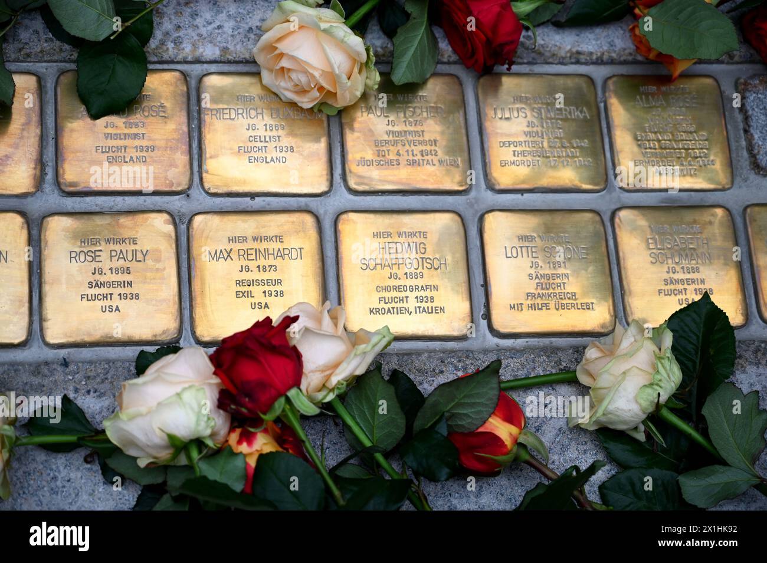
distance camera to the green rose leaf at (702,348) = 83.7 cm.
range to the rose stem at (376,456) = 78.7 cm.
camera range to the engraved brass memorial stone at (110,279) = 85.1 cm.
depth reading for the red rose at (257,368) = 72.1 cm.
depth at the point at (418,338) = 87.0 cm.
distance from the rose bud at (168,408) to the green rose leaf at (702,348) = 38.6 cm.
the rose bud at (168,408) depth estimate = 71.0 cm.
depth reading for the point at (695,258) = 91.6 cm.
